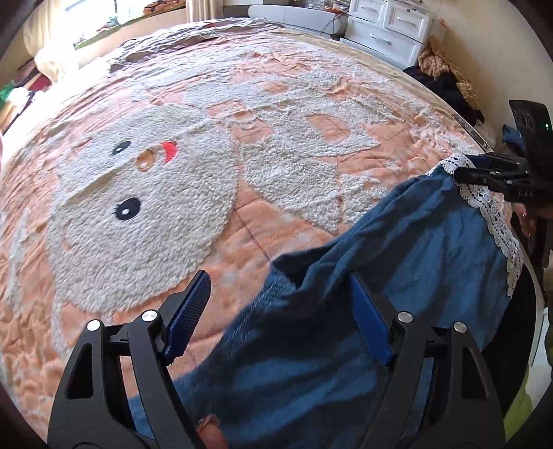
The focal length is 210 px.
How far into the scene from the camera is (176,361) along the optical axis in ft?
0.342

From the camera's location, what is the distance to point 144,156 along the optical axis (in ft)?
0.640

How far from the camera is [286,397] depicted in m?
0.087

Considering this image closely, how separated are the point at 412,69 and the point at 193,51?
3.622ft

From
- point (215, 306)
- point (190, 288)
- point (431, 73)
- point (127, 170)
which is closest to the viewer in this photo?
point (190, 288)

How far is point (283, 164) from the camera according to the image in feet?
0.635

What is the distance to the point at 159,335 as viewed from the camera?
0.205 feet

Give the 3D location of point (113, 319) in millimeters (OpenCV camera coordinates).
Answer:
(-123, 75, 112)

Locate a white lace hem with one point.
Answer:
[498, 214]

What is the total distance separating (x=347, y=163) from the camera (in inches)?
7.99

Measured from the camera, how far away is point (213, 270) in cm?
14.1

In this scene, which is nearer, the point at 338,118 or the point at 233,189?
the point at 233,189

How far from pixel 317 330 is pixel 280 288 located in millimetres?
35

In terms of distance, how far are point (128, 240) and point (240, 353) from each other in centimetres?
12.8

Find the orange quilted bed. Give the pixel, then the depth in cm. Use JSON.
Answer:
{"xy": [241, 207], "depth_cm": 16.7}

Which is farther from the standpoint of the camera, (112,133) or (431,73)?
(431,73)

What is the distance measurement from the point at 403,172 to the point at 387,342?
7.94 inches

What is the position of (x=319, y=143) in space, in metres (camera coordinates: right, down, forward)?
(0.047, -0.083, 0.219)

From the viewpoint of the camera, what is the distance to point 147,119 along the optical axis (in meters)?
0.235
